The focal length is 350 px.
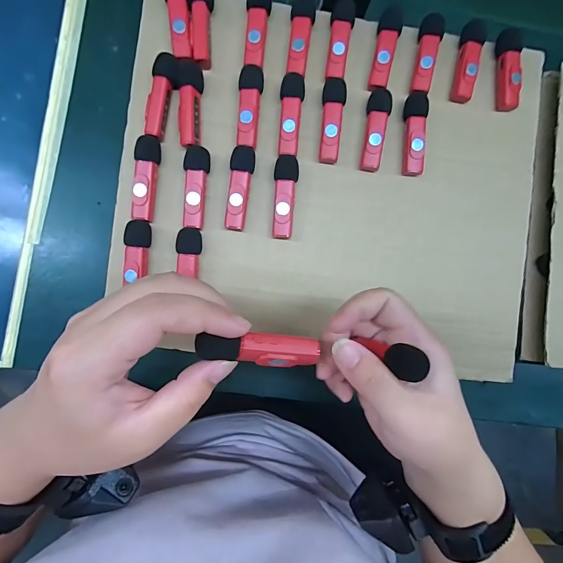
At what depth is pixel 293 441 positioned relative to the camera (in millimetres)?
380

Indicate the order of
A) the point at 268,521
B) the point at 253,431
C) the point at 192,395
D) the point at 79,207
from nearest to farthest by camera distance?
the point at 192,395 < the point at 268,521 < the point at 79,207 < the point at 253,431

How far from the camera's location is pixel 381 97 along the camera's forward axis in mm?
288

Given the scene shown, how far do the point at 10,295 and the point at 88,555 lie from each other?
0.228 m

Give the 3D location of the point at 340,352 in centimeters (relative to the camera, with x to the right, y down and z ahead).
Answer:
(3.2, 3.9, 18.8)

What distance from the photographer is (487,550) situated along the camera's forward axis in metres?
0.228

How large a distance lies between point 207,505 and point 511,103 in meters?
0.402

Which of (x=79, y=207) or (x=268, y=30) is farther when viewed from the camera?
(x=79, y=207)

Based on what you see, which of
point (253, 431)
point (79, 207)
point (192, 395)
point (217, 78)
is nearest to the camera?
point (192, 395)

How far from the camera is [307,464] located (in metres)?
0.354

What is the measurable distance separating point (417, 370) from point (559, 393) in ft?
0.898

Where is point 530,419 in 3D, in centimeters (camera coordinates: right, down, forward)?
(25.3, 14.0, 35.3)

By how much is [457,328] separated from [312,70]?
25.2 centimetres

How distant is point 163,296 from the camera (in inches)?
5.91

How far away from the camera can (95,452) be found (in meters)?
0.159

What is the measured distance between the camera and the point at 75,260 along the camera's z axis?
0.323m

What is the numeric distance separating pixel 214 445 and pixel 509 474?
117.2 cm

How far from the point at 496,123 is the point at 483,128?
0.012m

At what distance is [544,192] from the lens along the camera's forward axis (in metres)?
0.344

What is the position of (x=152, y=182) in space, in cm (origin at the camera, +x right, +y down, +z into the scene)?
(-10.0, -7.7, 27.2)

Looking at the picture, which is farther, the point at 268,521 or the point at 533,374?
the point at 533,374

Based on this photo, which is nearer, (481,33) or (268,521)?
(268,521)

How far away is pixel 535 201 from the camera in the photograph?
13.72 inches
